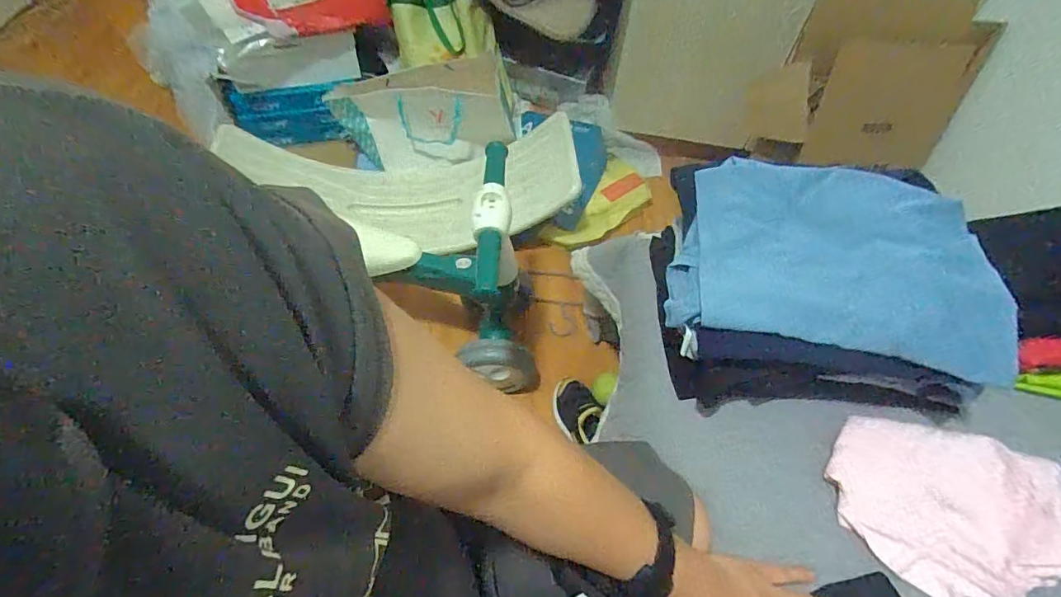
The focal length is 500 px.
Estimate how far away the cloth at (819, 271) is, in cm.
54.6
